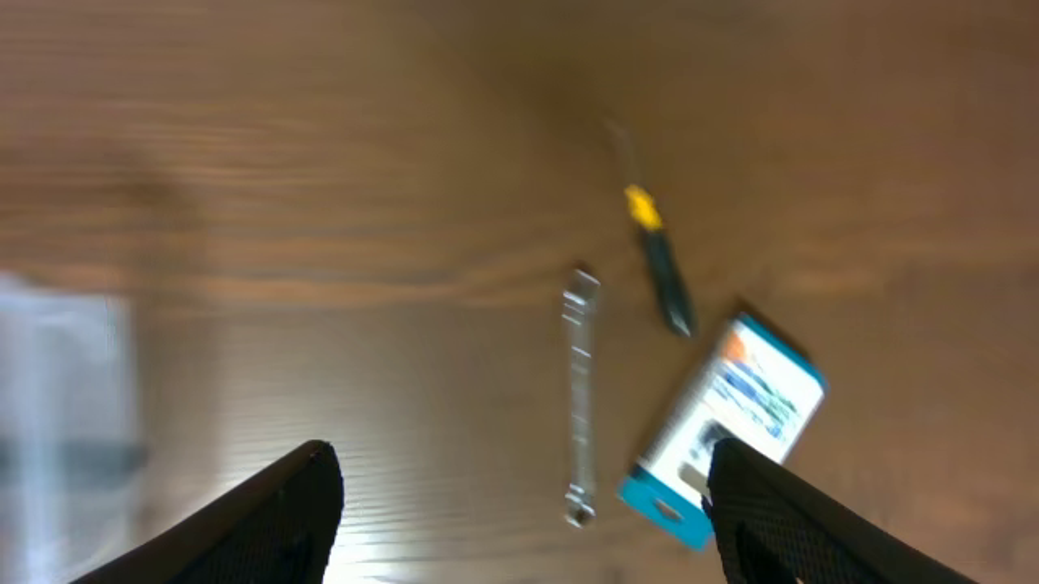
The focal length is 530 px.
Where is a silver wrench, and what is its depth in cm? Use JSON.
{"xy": [578, 390], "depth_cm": 35.2}
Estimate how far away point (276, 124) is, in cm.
32.2
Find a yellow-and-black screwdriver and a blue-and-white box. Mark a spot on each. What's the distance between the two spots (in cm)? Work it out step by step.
Yellow-and-black screwdriver: pixel (658, 266), depth ≈ 35.1 cm
Blue-and-white box: pixel (731, 424), depth ≈ 34.6 cm
Offset across the image ≈ 11.4 cm
Depth offset = 35.1 - 34.6 = 0.5 cm
Total distance = √(offset across the image² + depth offset²) = √(11.4² + 0.5²) = 11.4 cm
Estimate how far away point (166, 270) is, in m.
0.311
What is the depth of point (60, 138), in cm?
30.2
